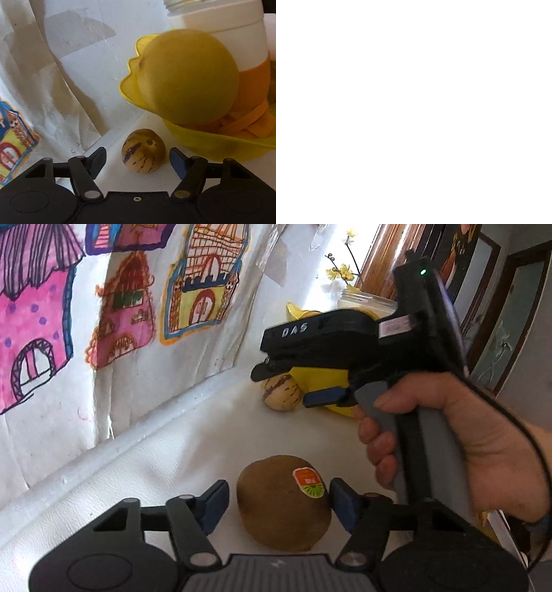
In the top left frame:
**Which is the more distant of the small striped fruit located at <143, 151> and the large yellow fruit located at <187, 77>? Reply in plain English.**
The small striped fruit.

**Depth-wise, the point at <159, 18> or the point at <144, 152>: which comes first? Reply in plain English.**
It looks like the point at <144, 152> is nearer.

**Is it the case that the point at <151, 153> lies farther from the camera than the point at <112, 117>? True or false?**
false

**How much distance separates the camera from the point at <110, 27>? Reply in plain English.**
The depth is 15.5 cm.

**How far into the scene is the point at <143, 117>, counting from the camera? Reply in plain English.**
It's 22.7 cm away.

